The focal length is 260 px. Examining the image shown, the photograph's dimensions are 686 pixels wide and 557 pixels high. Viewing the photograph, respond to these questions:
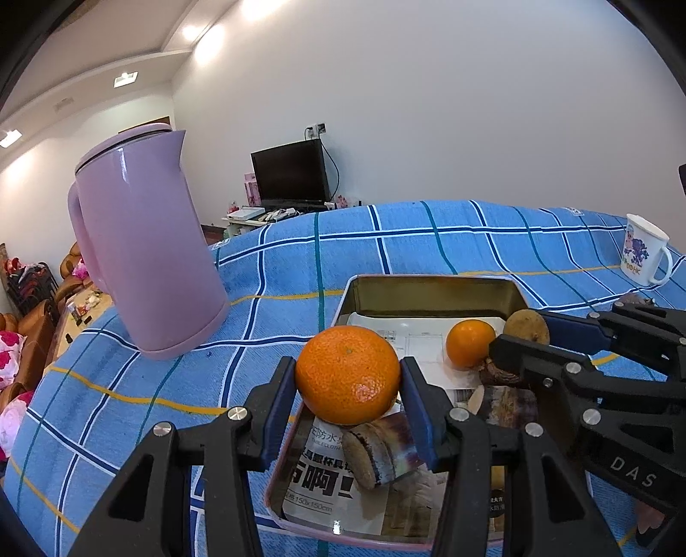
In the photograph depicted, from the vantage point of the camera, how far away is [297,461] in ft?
0.407

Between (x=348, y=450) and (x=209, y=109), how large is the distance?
3398mm

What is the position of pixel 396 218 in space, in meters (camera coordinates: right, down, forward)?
(0.068, -0.103, 0.340)

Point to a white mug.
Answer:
(643, 253)

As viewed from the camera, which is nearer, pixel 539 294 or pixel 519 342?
pixel 519 342

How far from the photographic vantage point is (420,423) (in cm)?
7.9

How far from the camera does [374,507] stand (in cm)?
10.9

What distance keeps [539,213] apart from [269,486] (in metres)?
0.473

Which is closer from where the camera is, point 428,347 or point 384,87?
point 428,347

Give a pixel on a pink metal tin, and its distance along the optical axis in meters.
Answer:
(433, 287), 0.223 meters

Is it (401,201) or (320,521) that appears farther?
(401,201)

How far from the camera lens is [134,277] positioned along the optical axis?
18.7 centimetres

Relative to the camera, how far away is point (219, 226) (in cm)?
320.4

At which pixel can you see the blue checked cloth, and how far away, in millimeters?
(412, 240), 325 millimeters

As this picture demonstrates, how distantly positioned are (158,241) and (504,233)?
0.418 m

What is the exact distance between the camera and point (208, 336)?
0.251 metres

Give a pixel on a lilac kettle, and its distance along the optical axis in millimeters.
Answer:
[142,240], 180 millimeters

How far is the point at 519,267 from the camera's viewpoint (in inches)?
11.57

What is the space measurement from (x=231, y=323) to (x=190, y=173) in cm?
404.9

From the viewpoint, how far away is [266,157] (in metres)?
1.807

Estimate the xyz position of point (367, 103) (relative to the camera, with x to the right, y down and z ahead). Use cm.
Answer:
(12.6, -114.3, 126.8)
